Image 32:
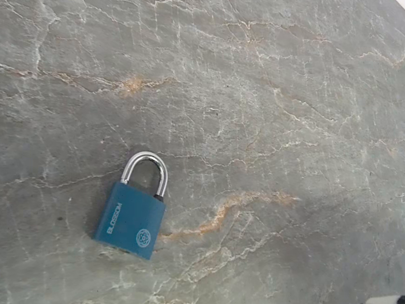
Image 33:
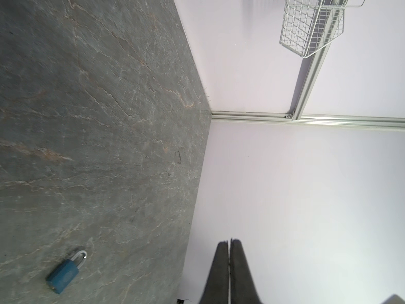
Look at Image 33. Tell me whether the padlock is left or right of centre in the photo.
left
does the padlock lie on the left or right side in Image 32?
left
